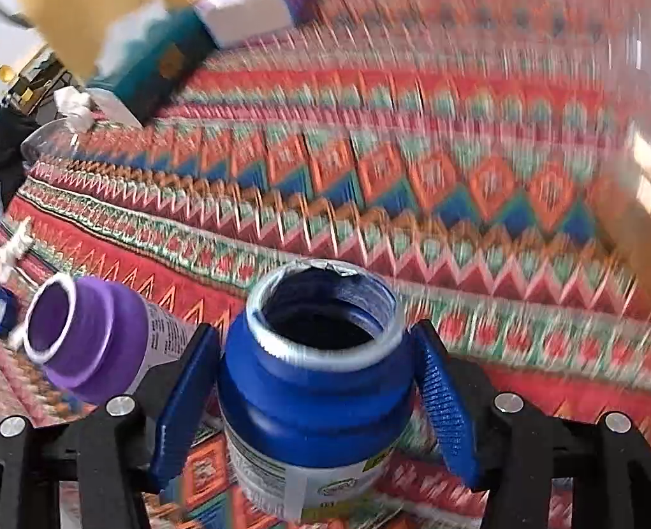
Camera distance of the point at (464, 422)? 3.0 inches
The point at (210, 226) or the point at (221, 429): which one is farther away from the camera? the point at (210, 226)
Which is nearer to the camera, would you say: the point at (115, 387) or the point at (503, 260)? the point at (115, 387)
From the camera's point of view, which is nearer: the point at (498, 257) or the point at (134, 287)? the point at (498, 257)
